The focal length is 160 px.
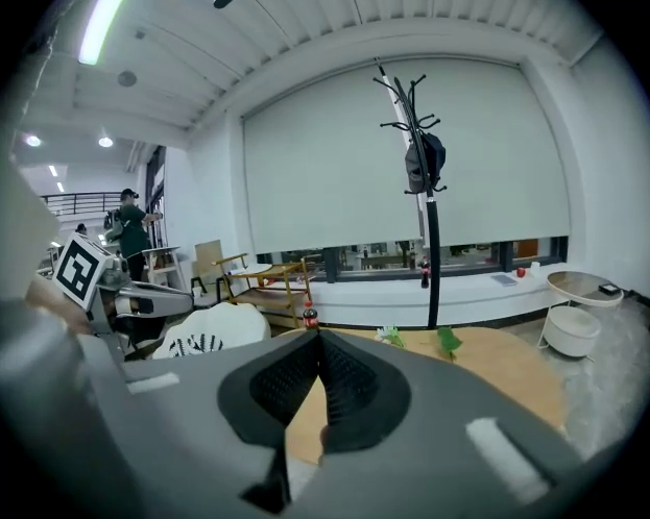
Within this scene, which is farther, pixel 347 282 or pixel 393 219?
pixel 347 282

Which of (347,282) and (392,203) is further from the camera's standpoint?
(347,282)

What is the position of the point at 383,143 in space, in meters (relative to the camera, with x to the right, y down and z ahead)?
(0.487, -0.948, 1.073)

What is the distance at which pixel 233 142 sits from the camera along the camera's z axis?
1.416 metres

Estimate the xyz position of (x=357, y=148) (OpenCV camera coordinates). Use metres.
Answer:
(0.281, -0.939, 1.156)

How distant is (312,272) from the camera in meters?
1.714

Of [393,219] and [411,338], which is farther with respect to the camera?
[393,219]

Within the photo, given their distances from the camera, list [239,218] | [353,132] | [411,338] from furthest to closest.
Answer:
1. [239,218]
2. [353,132]
3. [411,338]

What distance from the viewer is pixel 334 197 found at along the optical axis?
131.8cm

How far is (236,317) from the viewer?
0.991m

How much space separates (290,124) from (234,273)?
1.563 m

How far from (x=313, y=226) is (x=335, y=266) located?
1.422ft

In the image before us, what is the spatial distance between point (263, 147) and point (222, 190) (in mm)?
675

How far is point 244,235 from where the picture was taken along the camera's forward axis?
1655 mm

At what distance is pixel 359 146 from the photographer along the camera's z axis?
1145 millimetres

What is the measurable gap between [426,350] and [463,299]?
81.2 centimetres

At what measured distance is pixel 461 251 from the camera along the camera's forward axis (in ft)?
3.871

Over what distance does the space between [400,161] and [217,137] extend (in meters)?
2.130

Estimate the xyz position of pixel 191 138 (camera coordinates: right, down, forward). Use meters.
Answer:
(-2.004, -1.807, 1.533)

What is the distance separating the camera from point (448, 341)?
0.432m

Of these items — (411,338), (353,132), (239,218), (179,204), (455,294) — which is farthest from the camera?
(179,204)

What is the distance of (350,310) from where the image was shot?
1.271 m

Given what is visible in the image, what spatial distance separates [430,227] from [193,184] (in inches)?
110.43
